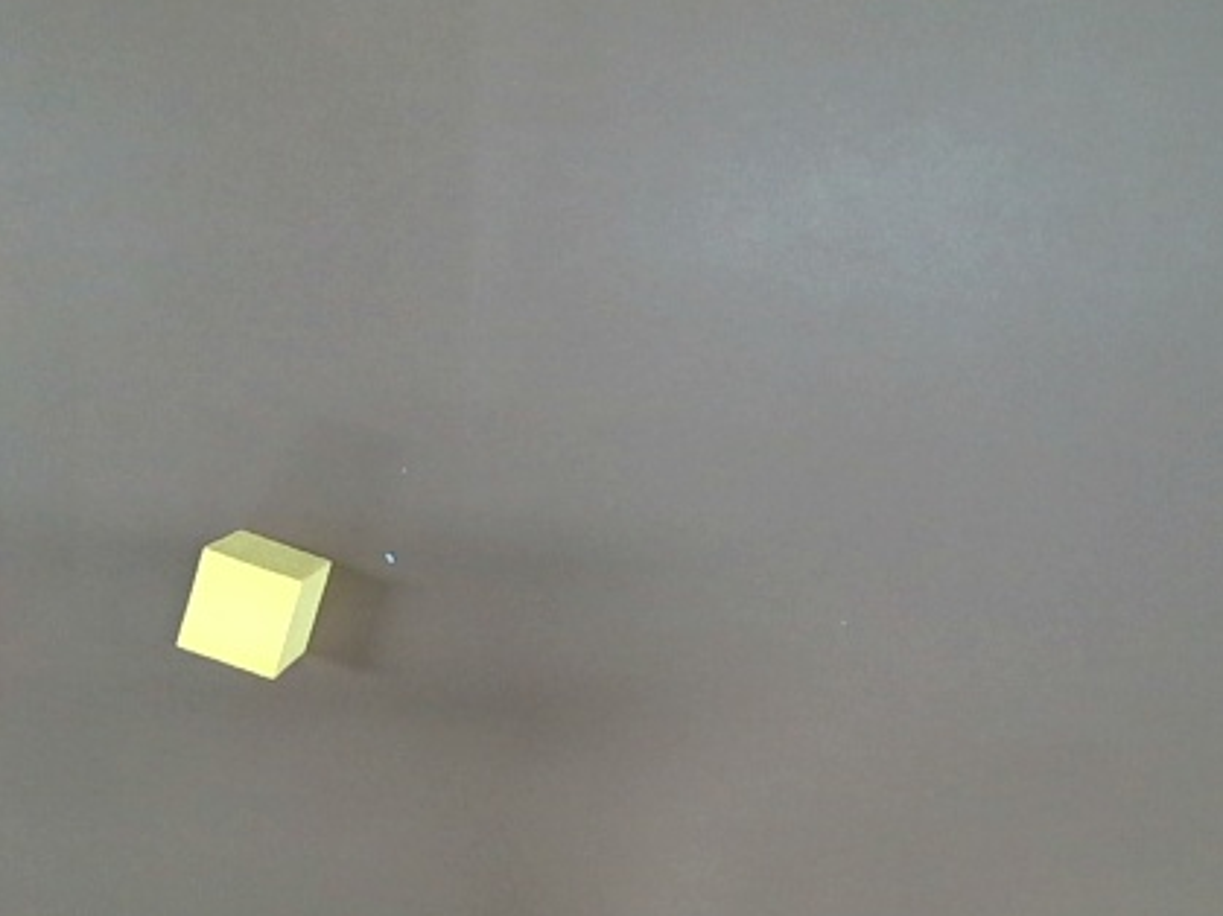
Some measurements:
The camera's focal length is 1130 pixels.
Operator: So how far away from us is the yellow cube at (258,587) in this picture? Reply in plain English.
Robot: The distance between the camera and the yellow cube at (258,587) comes out to 0.639 meters.
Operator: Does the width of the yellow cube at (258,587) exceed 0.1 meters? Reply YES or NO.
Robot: NO
